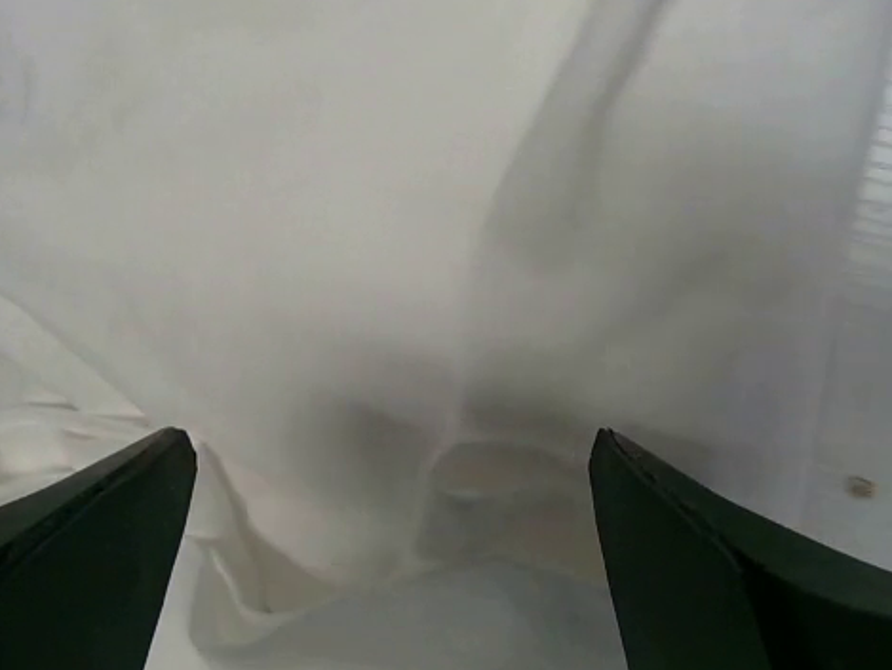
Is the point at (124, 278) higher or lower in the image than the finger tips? Higher.
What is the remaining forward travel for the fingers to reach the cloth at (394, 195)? 7.5 cm.
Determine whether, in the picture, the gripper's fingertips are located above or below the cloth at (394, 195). Below.
